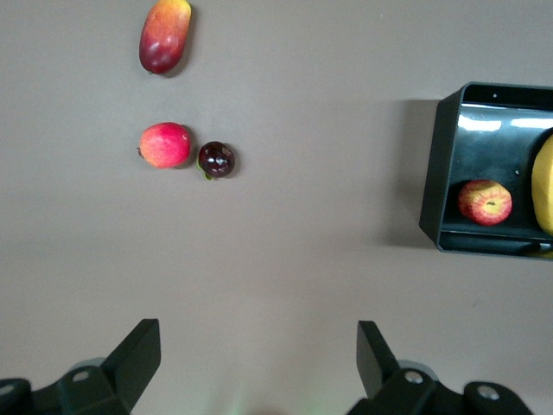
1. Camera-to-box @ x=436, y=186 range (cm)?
51.8 centimeters
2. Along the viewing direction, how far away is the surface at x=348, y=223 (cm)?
59.7 centimeters
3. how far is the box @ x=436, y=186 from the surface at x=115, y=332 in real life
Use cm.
65.5 centimeters
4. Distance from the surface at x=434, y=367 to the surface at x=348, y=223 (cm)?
33.5 centimeters
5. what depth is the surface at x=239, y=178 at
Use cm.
59.2 centimeters
